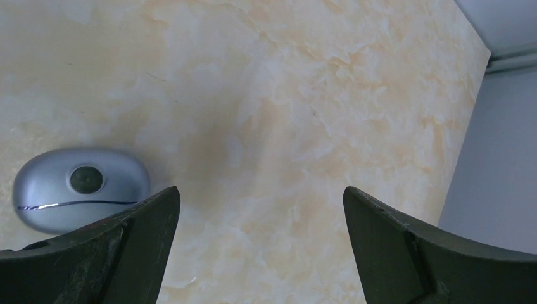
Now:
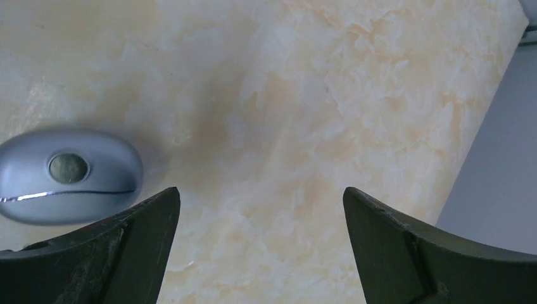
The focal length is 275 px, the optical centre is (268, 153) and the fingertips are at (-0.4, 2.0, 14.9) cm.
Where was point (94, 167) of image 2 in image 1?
[108, 180]
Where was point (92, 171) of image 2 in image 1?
[107, 183]
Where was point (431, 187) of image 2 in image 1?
[422, 204]
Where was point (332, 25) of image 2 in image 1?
[314, 58]
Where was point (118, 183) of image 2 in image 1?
[129, 195]
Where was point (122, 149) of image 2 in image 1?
[133, 165]
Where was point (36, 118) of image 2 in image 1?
[59, 139]
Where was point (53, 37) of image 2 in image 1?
[78, 72]
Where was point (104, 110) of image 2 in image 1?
[118, 132]
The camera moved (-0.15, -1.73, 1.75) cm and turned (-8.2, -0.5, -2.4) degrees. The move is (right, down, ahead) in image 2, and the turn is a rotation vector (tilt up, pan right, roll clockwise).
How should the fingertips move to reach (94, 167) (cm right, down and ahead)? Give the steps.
Same point in image 1: (108, 180)
Lens distortion: small
Without the rotation = (108, 180) rotated by (8.2, 0.5, 2.4) degrees = (111, 134)
Shift in y = 134 - 167 = -33 px
Pixels from centre = 134 - 153 = -19 px
Depth = (focal length · move down - pixels from centre · move ahead) / shift = (275 · (-1.73) - (-19) · 1.75) / (-33) = (-475.75 - (-33.25)) / (-33) = -442.5 / (-33) = 13.4 cm
Right of the camera = (x - centre x) · depth / focal length = (94 - 268) · 13.4 / 275 = -8.5 cm
Down from the camera = (y - centre y) · depth / focal length = (167 - 153) · 13.4 / 275 = 0.7 cm
From the fingertips = (right, down, depth) - fingertips = (-8.5, 0.7, 13.4) - (-0.4, 2.0, 14.9) = (-8.1, -1.3, -1.5) cm
Between the fingers? no
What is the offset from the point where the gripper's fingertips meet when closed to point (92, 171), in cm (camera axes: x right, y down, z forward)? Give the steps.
Same point in image 1: (107, 183)
Lens distortion: small
Without the rotation = (107, 183) rotated by (8.2, 0.5, 2.4) degrees = (110, 137)
Shift in y = 137 - 171 = -34 px
Pixels from centre = 137 - 153 = -16 px
Depth = (focal length · move down - pixels from centre · move ahead) / shift = (275 · (-1.73) - (-16) · 1.75) / (-34) = (-475.75 - (-28)) / (-34) = -447.75 / (-34) = 13.2 cm
Right of the camera ≈ -8.6 cm
Down from the camera ≈ 0.9 cm
From the fingertips = (right, down, depth) - fingertips = (-8.6, 0.9, 13.2) - (-0.4, 2.0, 14.9) = (-8.2, -1.1, -1.7) cm
Between the fingers? no
